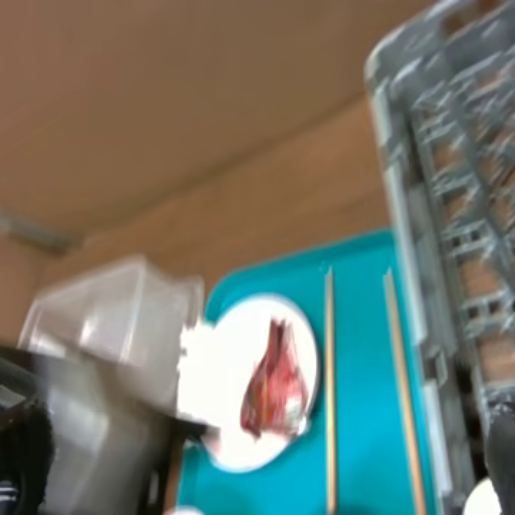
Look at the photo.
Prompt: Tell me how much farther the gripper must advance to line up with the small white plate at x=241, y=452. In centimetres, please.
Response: 28.7 cm

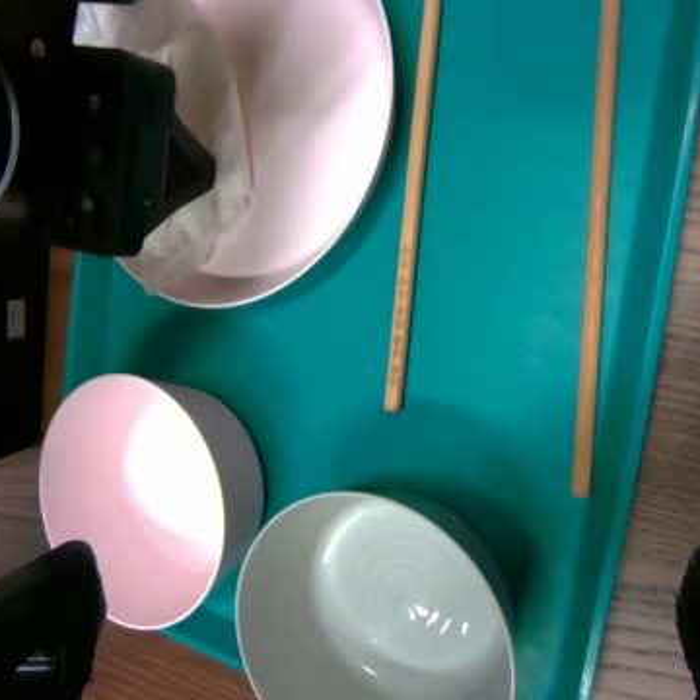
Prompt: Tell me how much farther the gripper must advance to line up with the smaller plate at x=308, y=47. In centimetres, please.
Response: 25.1 cm

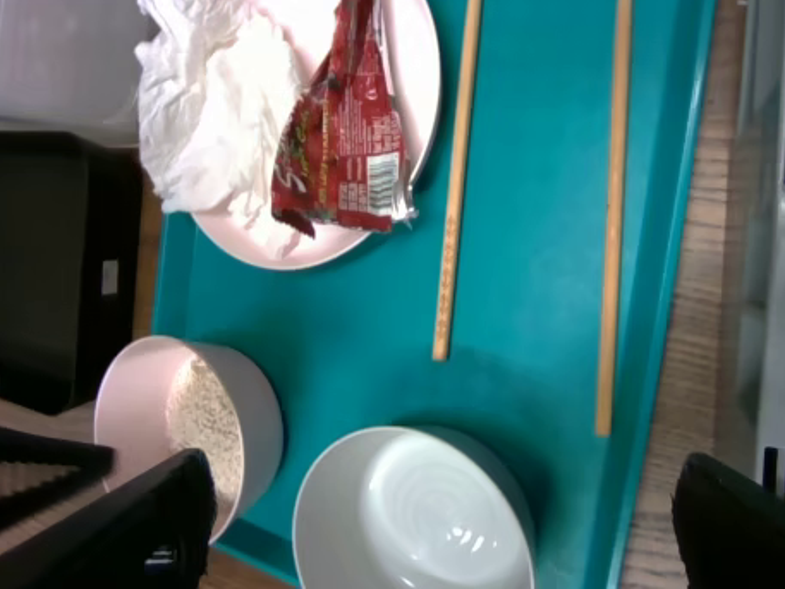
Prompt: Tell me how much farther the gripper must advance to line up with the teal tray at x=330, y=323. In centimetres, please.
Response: 20.5 cm

